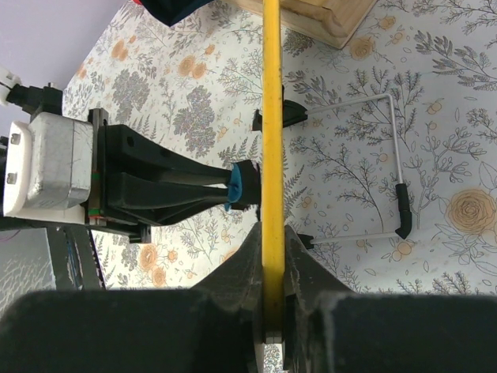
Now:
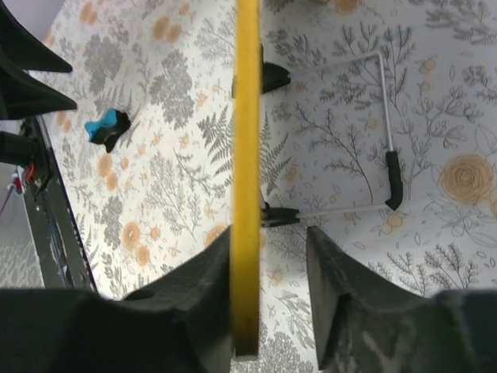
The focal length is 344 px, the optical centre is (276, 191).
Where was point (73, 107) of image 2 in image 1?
hidden
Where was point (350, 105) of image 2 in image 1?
[363, 141]
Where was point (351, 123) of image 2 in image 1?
[363, 157]
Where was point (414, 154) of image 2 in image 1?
[422, 187]
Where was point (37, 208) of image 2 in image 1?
[57, 228]
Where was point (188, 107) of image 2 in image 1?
[210, 137]
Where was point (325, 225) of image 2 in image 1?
[337, 251]
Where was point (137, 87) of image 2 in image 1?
[162, 118]
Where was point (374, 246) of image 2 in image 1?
[385, 272]
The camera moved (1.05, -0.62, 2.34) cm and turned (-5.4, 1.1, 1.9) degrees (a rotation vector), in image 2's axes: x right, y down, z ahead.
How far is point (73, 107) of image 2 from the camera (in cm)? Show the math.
Match in image 1: hidden, so can't triangulate
Depth by eye ≈ 44.9 cm
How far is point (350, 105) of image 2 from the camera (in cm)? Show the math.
Match in image 1: (363, 141)
Lens distortion: small
Without the rotation = (363, 141) rotated by (5.4, -1.1, -1.9) degrees = (355, 105)
Disparity in x = 355 − 350 = 5 px, too small to triangulate
Depth by eye ≈ 33.3 cm
